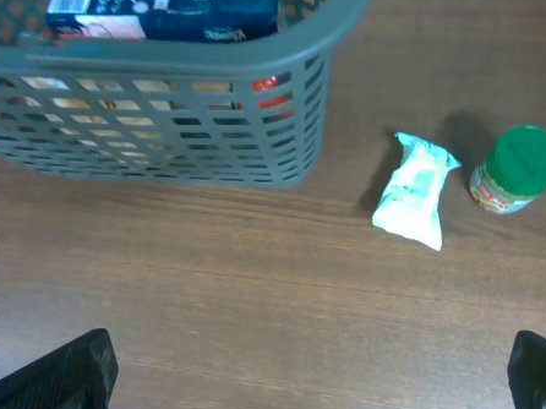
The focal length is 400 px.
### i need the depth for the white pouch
41.2 centimeters

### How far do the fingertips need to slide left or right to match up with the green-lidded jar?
19.4 centimeters to the right

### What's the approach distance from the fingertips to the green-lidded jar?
28.2 centimeters

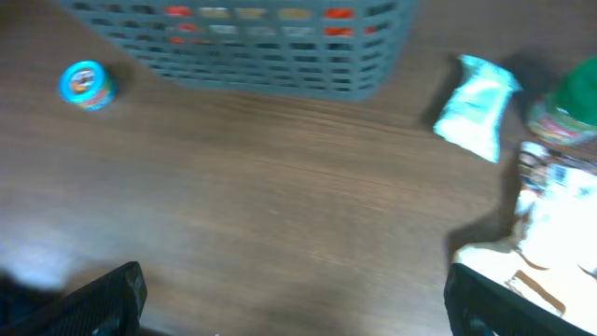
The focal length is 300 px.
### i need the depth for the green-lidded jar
31.6 centimeters

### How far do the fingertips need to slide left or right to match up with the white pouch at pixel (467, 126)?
19.7 centimeters to the right

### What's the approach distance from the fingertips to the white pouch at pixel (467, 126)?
26.5 centimeters

